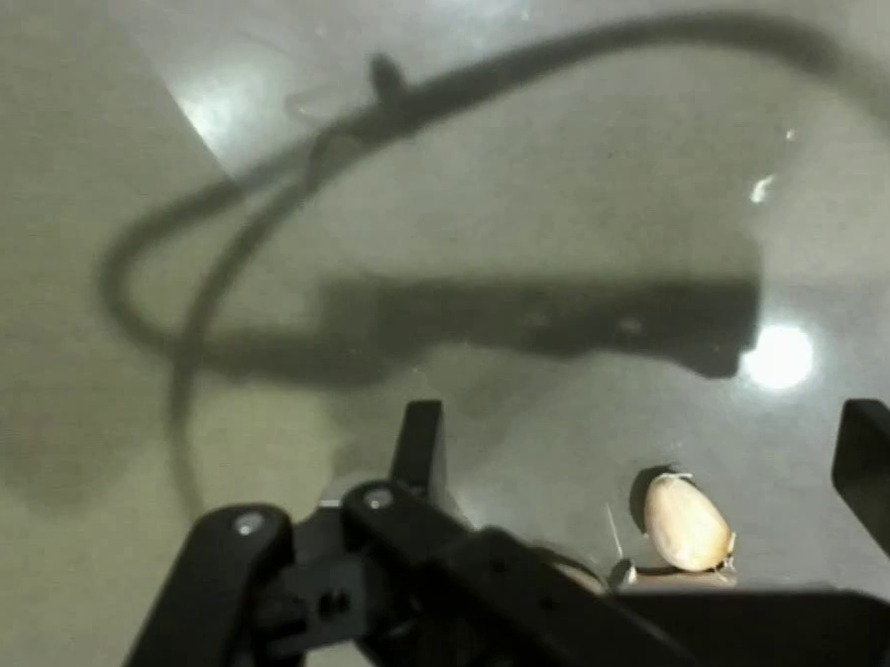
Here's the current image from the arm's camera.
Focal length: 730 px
The estimate for the length of the garlic near (687, 528) is 1.2 in.
To grasp the garlic near (687, 528), the gripper must open about 0.8 in.
